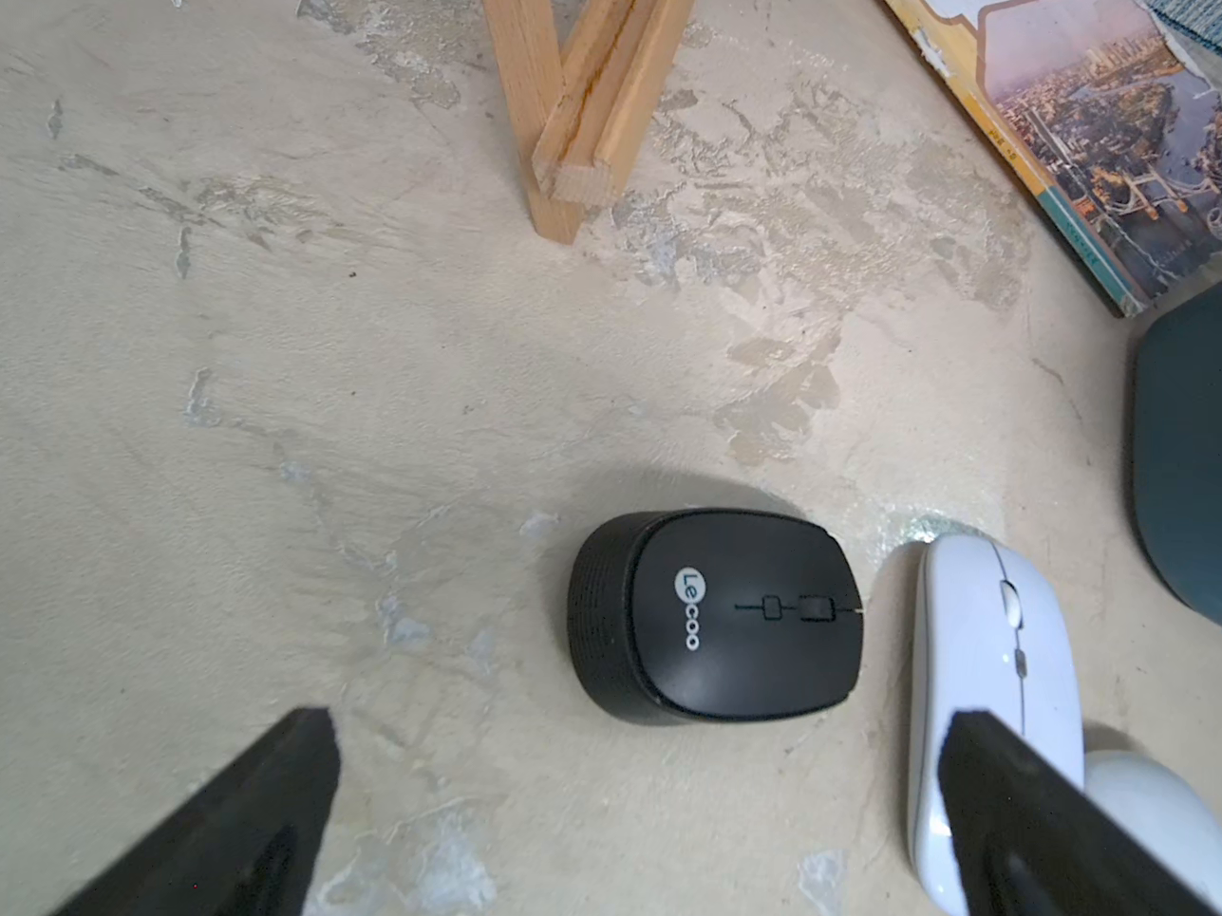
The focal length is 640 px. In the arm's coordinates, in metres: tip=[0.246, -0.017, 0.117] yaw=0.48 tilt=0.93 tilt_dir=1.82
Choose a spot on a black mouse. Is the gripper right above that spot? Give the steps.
Black mouse: pixel (715, 614)
Going straight down, the gripper lands at: (543, 715)
Offset right in the image ~ 0.042 m
Offset up in the image ~ 0.024 m
Image right, in the arm's axes = (cos(yaw), sin(yaw)) = (cos(0.48), sin(0.48)) = (0.887, 0.462)
Image up, in the arm's axes = (-sin(yaw), cos(yaw)) = (-0.462, 0.887)
Move = offset right * image right + offset up * image up = 0.042 * (0.887, 0.462) + 0.024 * (-0.462, 0.887) = (0.026, 0.041) m
Goal = tip + move = (0.246, -0.017) + (0.026, 0.041) = (0.272, 0.024) m
Length of the move = sqrt(0.026**2 + 0.041**2) = 0.049 m
Lined up (within 0.02 m)? 0.049 >= 0.02, so no
